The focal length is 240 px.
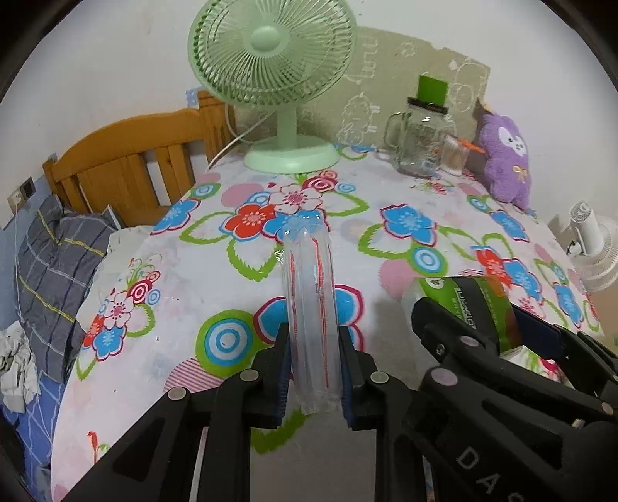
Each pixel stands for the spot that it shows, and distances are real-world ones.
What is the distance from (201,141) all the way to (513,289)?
0.65 metres

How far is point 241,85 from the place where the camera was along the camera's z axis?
0.721 feet

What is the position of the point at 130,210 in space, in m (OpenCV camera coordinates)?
(-0.594, -0.196, 0.594)

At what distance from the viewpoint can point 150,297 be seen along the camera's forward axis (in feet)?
0.60

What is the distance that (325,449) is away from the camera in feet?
0.38

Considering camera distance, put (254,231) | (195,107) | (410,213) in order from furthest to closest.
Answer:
1. (195,107)
2. (410,213)
3. (254,231)

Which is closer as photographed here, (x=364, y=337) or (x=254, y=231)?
(x=364, y=337)

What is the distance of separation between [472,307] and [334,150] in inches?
14.98

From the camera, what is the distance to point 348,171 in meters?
0.36

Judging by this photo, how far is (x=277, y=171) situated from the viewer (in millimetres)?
347

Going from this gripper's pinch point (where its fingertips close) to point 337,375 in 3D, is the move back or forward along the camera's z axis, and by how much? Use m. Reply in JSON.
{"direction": "back", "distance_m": 0.040}

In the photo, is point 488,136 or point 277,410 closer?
point 277,410

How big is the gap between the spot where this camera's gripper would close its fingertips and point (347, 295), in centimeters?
7.3

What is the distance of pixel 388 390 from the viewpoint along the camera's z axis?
67 mm

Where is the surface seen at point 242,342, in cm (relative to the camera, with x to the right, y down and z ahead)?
(-5.1, 5.3, 16.3)

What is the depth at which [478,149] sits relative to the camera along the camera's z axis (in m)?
0.33

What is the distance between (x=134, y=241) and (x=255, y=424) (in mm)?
464

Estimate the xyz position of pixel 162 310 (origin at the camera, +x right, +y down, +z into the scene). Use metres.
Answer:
(-0.130, 0.035, 0.177)

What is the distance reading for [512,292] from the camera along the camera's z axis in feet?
0.65

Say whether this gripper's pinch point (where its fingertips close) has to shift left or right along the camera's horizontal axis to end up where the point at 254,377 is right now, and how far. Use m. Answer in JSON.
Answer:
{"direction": "left", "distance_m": 0.019}

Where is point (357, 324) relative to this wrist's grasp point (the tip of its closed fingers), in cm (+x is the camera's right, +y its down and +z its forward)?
(3.5, 0.7, 4.6)

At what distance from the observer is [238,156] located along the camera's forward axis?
40.4 cm

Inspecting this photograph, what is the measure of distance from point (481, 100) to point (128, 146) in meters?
0.88

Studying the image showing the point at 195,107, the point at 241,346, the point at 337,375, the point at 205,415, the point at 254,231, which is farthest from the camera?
the point at 195,107

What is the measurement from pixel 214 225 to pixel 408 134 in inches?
12.92

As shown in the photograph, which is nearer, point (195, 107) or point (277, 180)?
point (277, 180)

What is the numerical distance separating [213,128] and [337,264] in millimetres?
429
